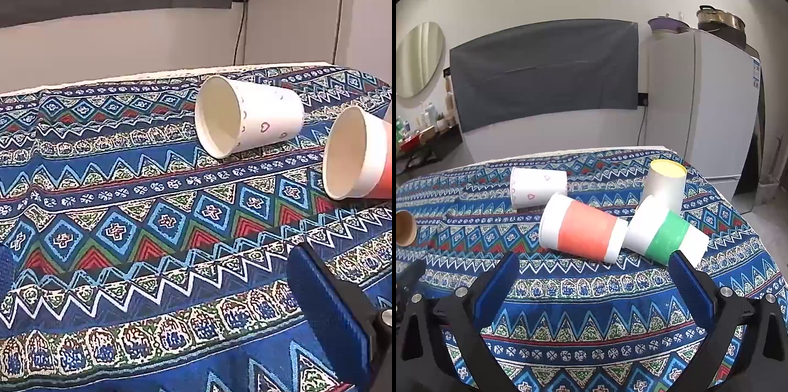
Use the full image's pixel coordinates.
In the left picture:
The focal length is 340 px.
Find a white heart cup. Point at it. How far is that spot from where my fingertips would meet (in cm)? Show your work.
Where the fingertips would meet: pixel (147, 239), depth: about 13.1 cm
White heart cup: pixel (248, 122), depth: about 27.2 cm
Forward = object depth - fingertip depth = 27.2 - 13.1 = 14.1 cm
Right of the fingertips: about 8.4 cm
Down from the fingertips: about -5.8 cm
Total distance = sqrt(forward^2 + right^2 + down^2) = sqrt(14.1^2 + 8.4^2 + (-5.8)^2) = 17.4 cm
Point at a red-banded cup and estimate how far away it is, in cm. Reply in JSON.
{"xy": [380, 163], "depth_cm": 20.7}
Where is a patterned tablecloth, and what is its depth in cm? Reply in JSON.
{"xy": [126, 288], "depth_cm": 18.9}
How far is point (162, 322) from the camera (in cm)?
16.8
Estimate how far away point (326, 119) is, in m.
0.380
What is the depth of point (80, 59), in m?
1.100
